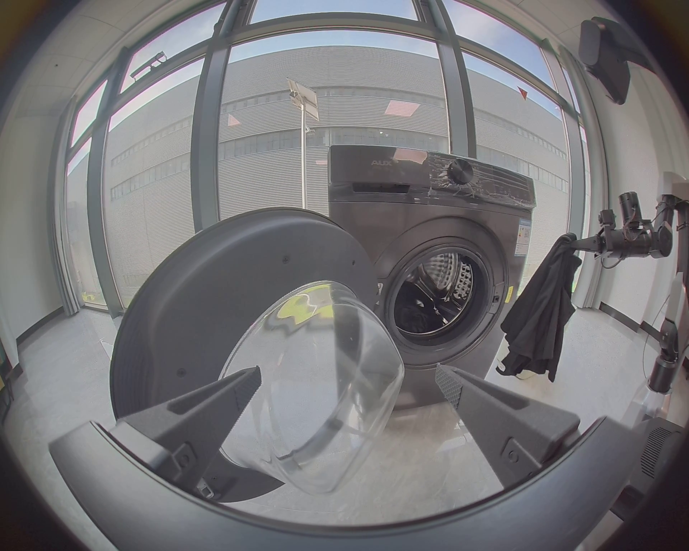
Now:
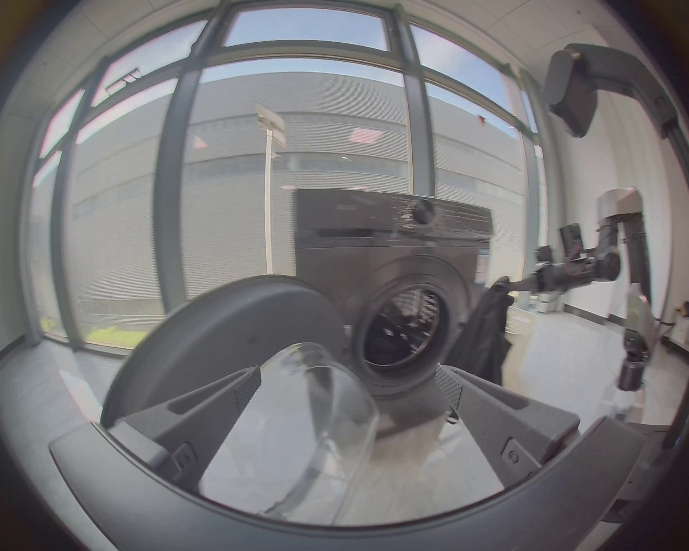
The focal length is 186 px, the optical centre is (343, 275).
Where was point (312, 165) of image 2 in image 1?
[347, 138]
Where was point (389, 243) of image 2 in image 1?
[425, 200]
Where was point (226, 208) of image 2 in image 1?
[263, 181]
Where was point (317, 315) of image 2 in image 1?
[349, 257]
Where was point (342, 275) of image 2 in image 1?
[376, 231]
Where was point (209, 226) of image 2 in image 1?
[246, 199]
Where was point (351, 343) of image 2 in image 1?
[383, 302]
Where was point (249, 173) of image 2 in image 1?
[284, 149]
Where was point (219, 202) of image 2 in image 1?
[256, 176]
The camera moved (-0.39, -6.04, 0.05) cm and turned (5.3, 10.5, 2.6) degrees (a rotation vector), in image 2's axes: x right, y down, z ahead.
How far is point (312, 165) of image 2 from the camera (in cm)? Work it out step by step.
Same point in image 1: (347, 138)
Lens distortion: too large to triangulate
Depth by eye ≈ 95.3 cm
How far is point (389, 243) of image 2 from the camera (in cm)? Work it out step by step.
Same point in image 1: (425, 200)
Lens distortion: too large to triangulate
Depth by eye ≈ 41.2 cm
